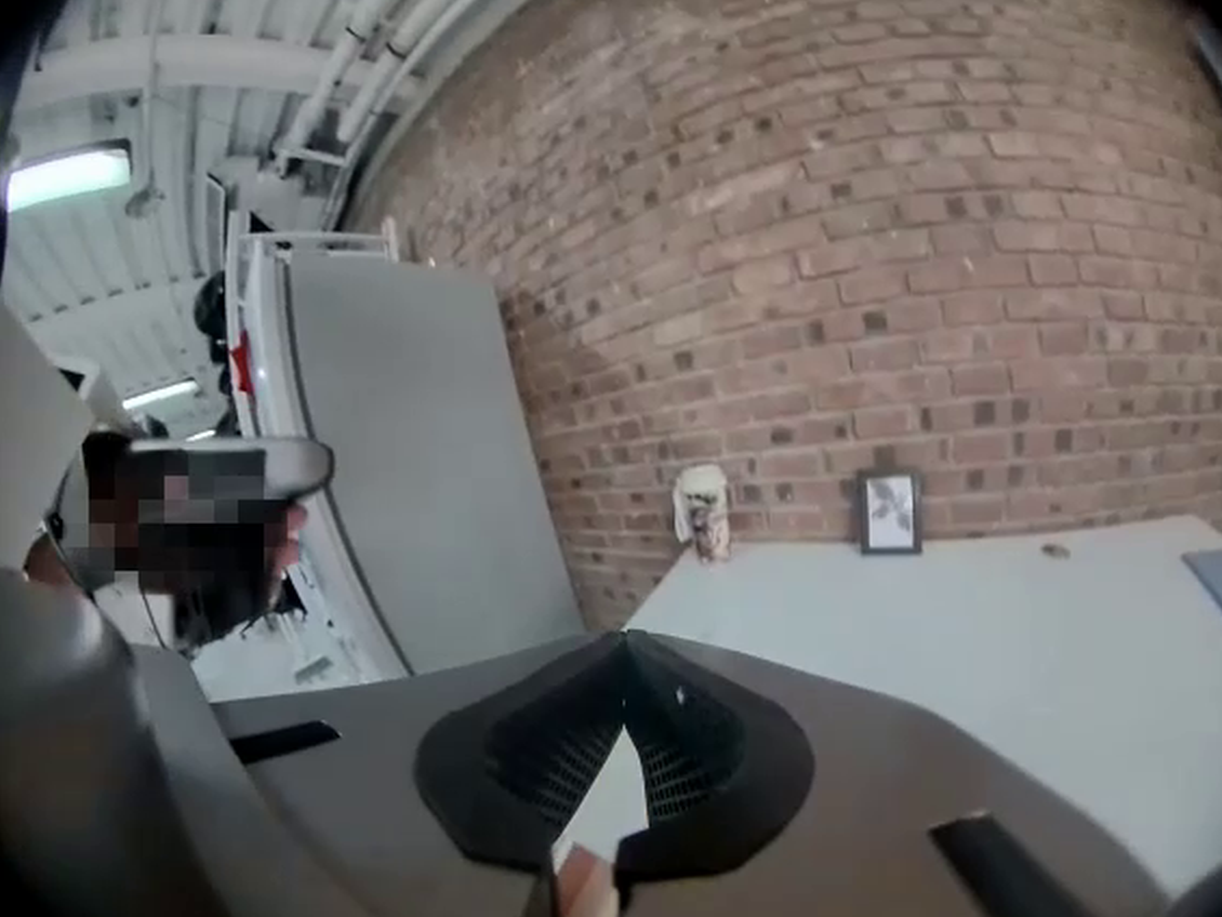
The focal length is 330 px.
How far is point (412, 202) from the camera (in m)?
0.902
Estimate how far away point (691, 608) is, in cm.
50.0
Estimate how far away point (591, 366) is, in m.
0.737
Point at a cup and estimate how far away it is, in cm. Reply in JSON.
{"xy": [701, 507], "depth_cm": 57.1}
